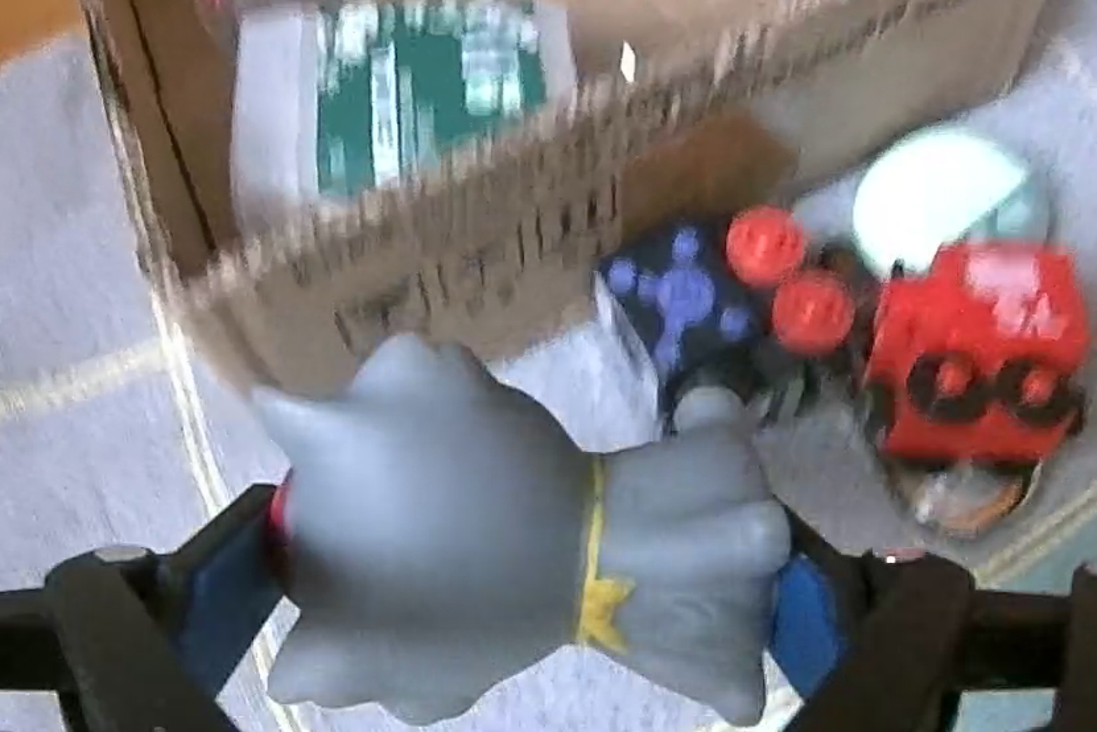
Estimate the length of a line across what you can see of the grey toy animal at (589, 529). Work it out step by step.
Physical size ≈ 6.5 cm
Opposite edges: (281, 529), (788, 529)
Size in the image = 788 - 281 = 507 px
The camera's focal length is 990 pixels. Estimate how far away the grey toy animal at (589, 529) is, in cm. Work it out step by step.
Distance from the camera = focal length * physical size / size in the image = 990 * 6.5 / 507 = 12.7 cm
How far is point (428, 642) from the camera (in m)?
0.123
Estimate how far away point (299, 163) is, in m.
0.220
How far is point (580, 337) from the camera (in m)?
0.256
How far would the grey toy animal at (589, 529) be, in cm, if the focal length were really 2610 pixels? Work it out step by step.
Distance from the camera = focal length * physical size / size in the image = 2610 * 6.5 / 507 = 33.5 cm
